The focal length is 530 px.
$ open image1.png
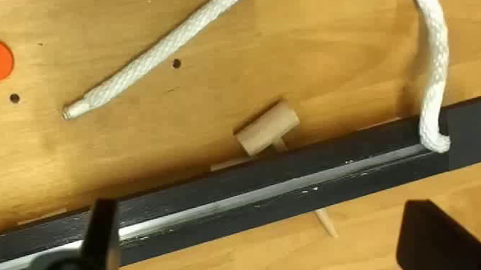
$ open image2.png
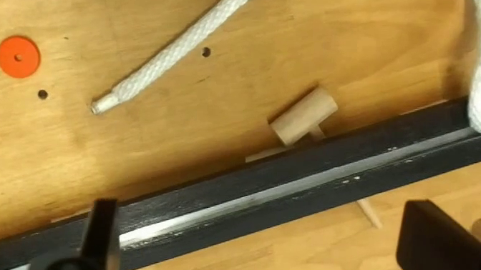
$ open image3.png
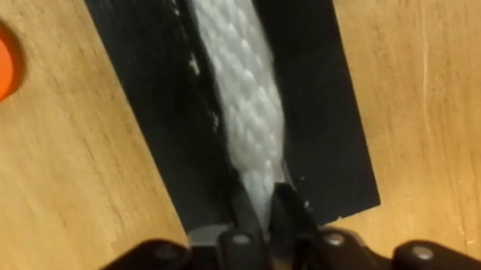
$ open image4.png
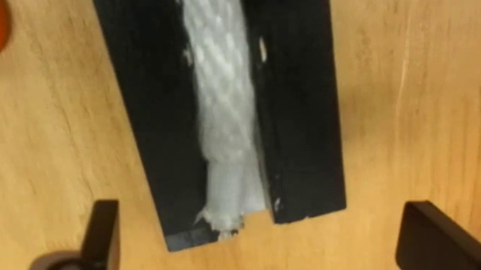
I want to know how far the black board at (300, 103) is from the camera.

18.3 cm

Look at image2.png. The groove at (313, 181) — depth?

51.9 cm

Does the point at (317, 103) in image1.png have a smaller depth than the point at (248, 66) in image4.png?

No

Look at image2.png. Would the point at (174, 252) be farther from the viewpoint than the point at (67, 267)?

Yes

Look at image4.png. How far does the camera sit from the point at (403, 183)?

27.4 cm

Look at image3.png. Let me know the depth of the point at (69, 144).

22.7 cm

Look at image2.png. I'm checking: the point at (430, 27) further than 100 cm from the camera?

No

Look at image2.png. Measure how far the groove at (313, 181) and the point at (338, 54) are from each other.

12.6 cm

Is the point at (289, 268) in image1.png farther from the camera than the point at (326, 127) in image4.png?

Yes

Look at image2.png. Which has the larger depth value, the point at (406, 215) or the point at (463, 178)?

The point at (463, 178)

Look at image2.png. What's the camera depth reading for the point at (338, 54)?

53.4 cm

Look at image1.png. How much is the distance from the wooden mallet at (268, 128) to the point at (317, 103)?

6.7 cm

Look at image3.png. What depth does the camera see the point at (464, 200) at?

27.1 cm

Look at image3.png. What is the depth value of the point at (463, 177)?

26.6 cm

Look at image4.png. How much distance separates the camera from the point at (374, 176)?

26.9 cm

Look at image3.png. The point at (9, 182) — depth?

22.9 cm

